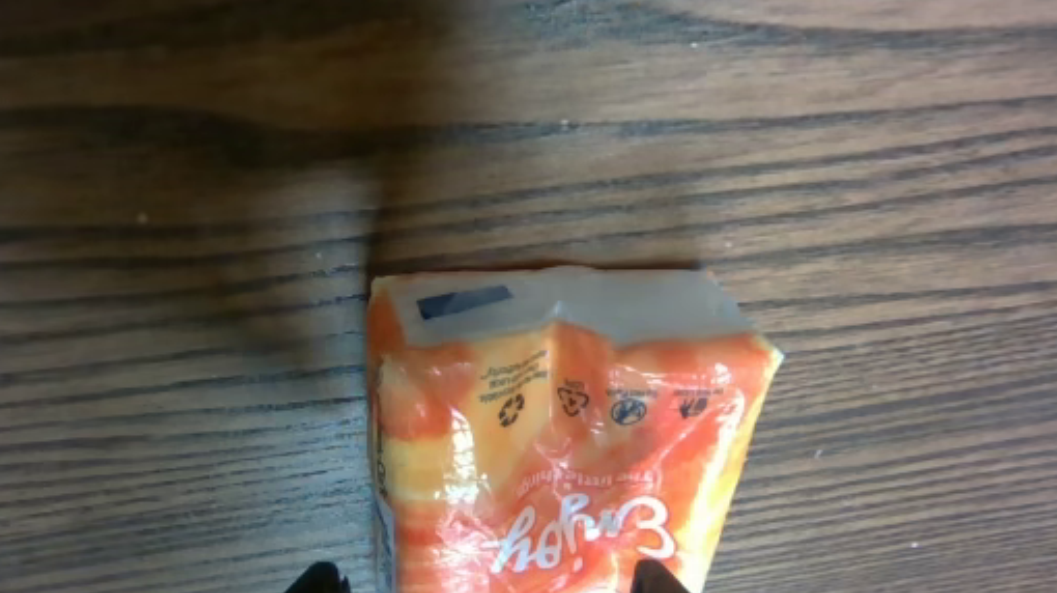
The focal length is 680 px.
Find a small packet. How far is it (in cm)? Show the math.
Location: (550, 484)
Edge pixels: (377, 496), (737, 474)
Apparent size = sqrt((737 - 377)**2 + (496 - 474)**2) = 361 px
Real size ~ 5.2 cm
Depth = focal length * real size / apparent size = 680 * 5.2 / 361 = 9.8 cm
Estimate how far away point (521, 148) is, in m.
0.09
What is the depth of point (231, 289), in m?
0.10
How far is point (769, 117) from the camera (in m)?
0.10
